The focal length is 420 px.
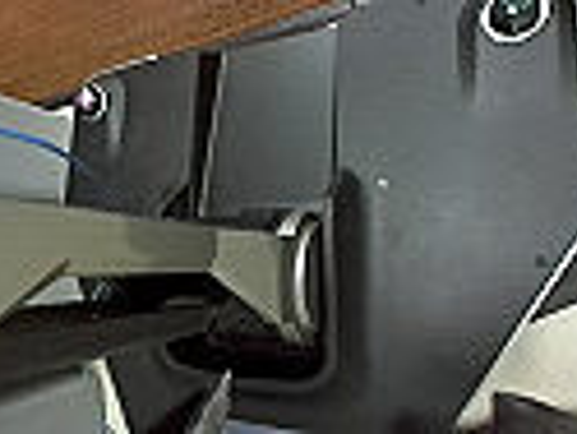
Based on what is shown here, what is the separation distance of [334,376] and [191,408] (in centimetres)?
30.3

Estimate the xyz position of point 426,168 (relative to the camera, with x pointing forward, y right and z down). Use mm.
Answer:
(405, 135, -47)

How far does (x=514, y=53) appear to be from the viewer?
0.389m

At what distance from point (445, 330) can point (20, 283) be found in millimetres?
333

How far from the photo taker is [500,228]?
375 mm

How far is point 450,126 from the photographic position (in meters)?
0.403

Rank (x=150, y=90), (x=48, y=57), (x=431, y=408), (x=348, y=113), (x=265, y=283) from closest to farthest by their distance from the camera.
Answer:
(x=265, y=283) → (x=431, y=408) → (x=348, y=113) → (x=150, y=90) → (x=48, y=57)

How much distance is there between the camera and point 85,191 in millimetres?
595

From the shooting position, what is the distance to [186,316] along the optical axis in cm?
27.2

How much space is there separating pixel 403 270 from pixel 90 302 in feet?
0.881

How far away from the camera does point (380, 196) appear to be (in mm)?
414

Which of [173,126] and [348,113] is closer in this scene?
[348,113]

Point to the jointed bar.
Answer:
(80,247)

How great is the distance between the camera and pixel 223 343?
47.5 centimetres

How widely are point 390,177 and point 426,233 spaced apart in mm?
65

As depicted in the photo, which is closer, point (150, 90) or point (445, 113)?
point (445, 113)

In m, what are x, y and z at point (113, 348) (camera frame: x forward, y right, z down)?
(0.221, -0.092, 0.070)

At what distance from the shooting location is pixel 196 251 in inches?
10.43
